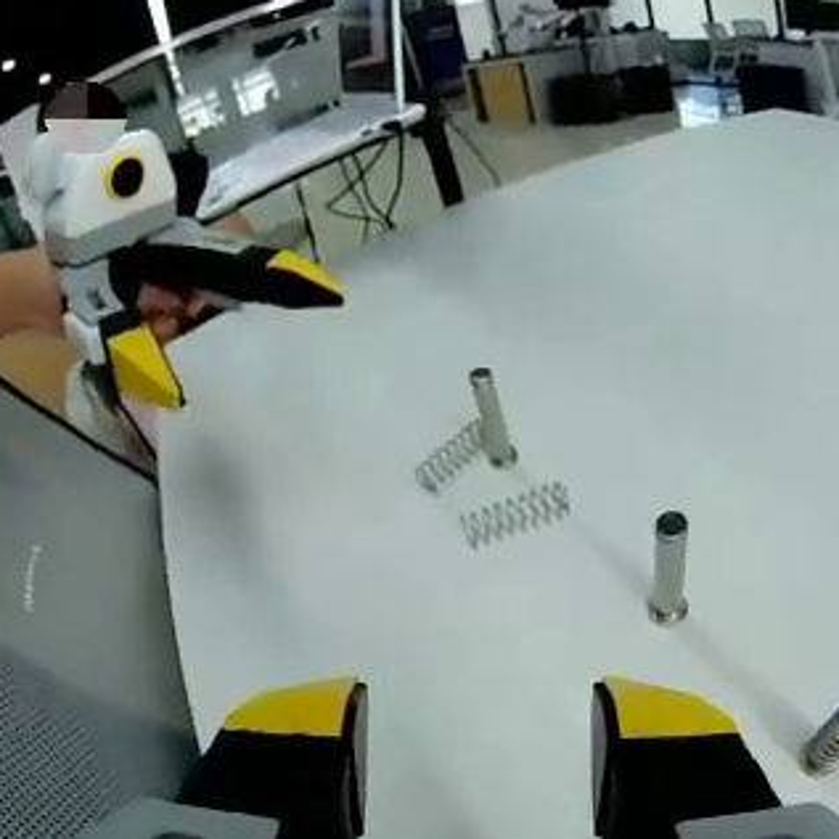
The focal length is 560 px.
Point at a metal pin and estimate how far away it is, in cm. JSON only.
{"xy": [668, 610], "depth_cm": 20.5}
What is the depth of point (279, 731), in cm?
8.1
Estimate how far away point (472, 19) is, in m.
4.394
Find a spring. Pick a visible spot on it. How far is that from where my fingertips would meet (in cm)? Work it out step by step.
Where the fingertips would meet: at (480, 698), depth ≈ 12.5 cm
Spring: at (485, 525), depth ≈ 27.5 cm
Forward = object depth − fingertip depth = 27.5 − 12.5 = 15.0 cm
Right of the fingertips ≈ 0.7 cm
Down from the fingertips ≈ -2.0 cm
Straight-line distance = √(forward² + right² + down²) = √(15.0² + 0.7² + (-2.0)²) = 15.1 cm
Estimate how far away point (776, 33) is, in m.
3.659
